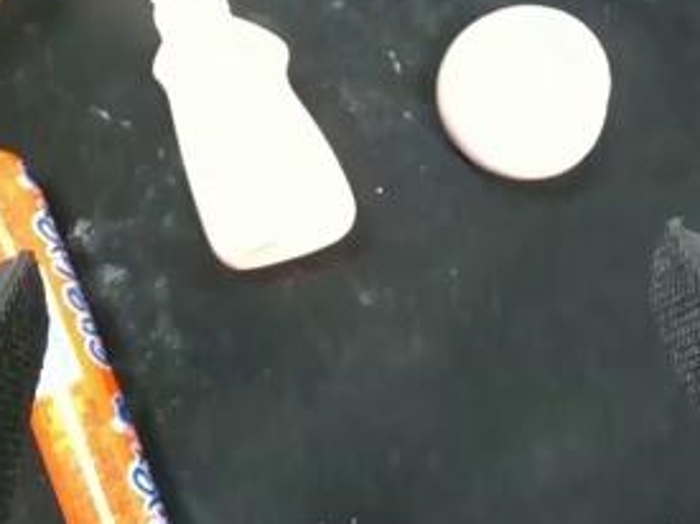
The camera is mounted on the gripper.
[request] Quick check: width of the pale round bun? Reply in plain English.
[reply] 2.6 inches wide.
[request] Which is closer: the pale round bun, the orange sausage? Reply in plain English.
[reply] The orange sausage.
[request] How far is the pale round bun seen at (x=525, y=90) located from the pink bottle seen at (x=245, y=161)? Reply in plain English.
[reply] Around 4.5 inches, point to point.
